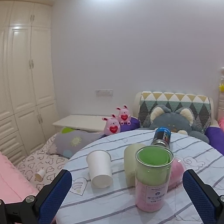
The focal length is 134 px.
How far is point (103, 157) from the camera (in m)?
0.357
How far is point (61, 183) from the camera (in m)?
0.088
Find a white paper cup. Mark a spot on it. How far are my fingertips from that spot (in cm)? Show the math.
Where the fingertips would meet: at (126, 166), depth ~ 13.1 cm
White paper cup: at (100, 171), depth ~ 31.3 cm
Ahead = object depth - fingertip depth = 31.3 - 13.1 = 18.2 cm
Right of the fingertips ~ -6.3 cm
Down from the fingertips ~ 6.3 cm
Total distance = sqrt(ahead**2 + right**2 + down**2) = sqrt(18.2**2 + (-6.3)**2 + 6.3**2) = 20.3 cm
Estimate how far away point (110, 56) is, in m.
1.360
